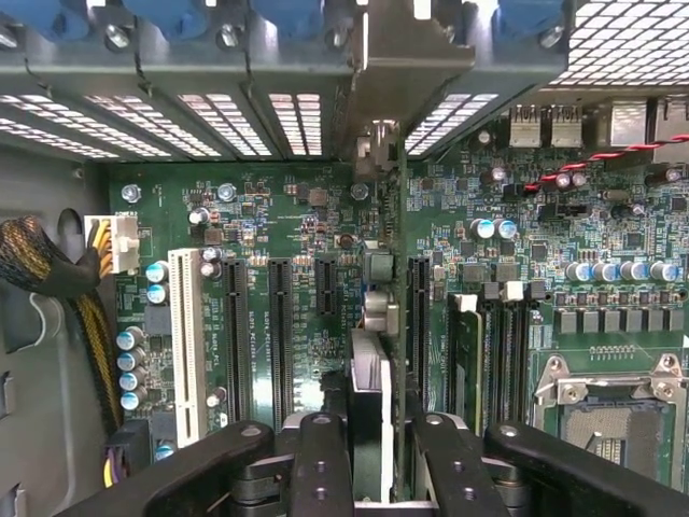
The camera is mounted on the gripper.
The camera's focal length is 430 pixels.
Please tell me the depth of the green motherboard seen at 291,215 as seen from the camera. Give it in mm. Its depth is about 189mm.
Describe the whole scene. The photo looks into an open computer case with a green motherboard covered in slots, connectors and other components. A black gripper reaches in from the bottom edge around a card standing upright near the middle. Metal slot covers with perforated vents run along the top, and bundled cables are at the left.
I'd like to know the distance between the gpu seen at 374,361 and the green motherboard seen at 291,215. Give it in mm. Around 86mm.
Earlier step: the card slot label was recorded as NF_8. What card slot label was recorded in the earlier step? The recorded card slot label was NF_8.
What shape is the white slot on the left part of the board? The white slot is a long, narrow rectangle.
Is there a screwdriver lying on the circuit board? No, there is no screwdriver on the circuit board.
